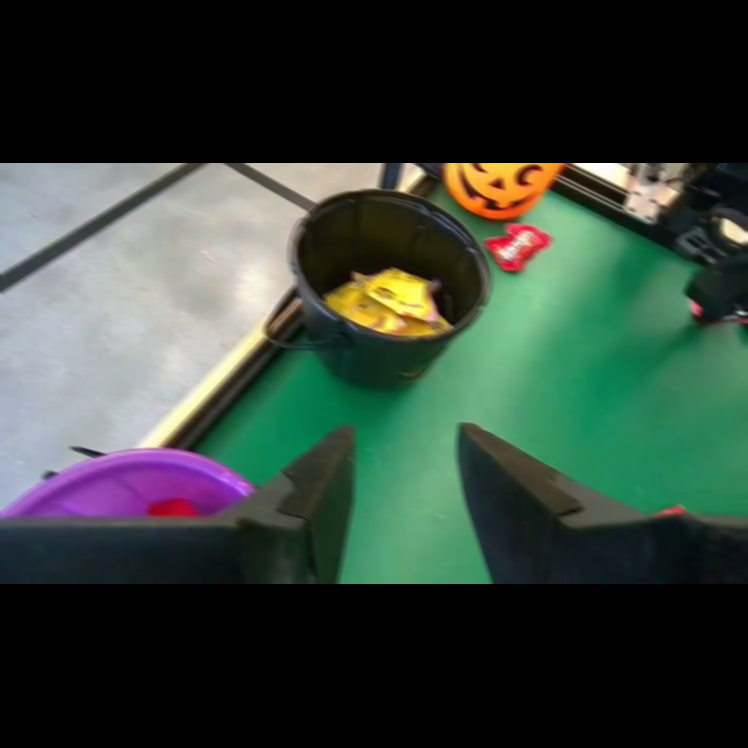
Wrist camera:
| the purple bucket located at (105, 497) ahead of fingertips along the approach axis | 9.7 centimetres |
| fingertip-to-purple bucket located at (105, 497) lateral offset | left: 17.9 centimetres |
